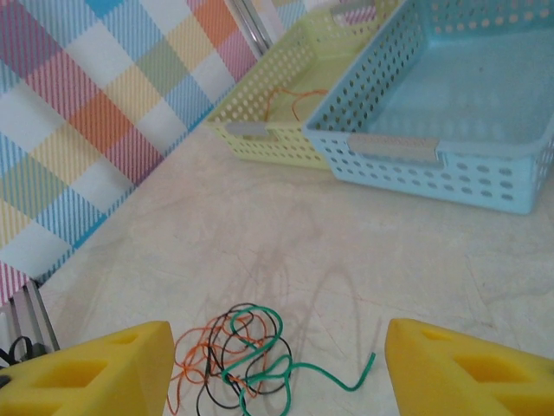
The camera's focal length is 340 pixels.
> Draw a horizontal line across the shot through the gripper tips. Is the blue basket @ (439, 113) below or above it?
In the shot, the blue basket @ (439, 113) is above the gripper tips.
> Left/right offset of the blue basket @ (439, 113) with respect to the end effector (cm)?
Probably 18.8 cm to the right.
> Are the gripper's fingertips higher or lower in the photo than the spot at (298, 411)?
The gripper's fingertips are higher in the photo.
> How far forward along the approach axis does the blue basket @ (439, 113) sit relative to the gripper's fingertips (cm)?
It's 33.1 cm.
